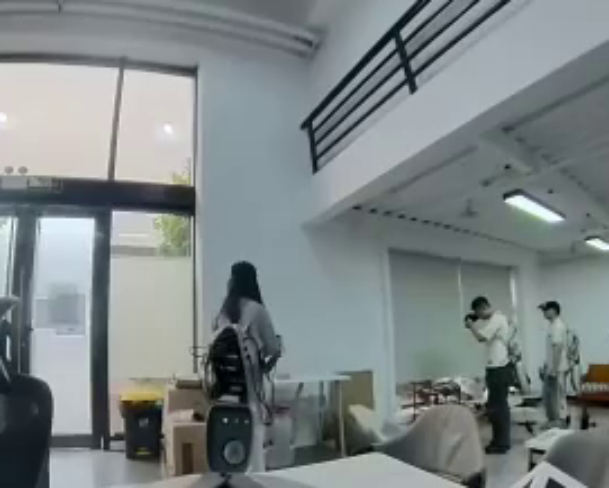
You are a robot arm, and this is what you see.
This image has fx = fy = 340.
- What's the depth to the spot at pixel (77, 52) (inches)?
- The camera is 134.7 in from the spot at pixel (77, 52).
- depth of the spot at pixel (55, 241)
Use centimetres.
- It's 284.9 cm away.
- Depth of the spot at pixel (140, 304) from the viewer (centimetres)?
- Roughly 312.9 cm from the viewpoint.
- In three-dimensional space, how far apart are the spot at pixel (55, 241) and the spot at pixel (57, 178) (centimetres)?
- Approximately 68.8 cm.
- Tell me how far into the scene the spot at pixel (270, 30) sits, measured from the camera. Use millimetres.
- Roughly 4175 mm.
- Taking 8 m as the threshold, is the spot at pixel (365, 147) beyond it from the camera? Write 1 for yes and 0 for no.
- 0
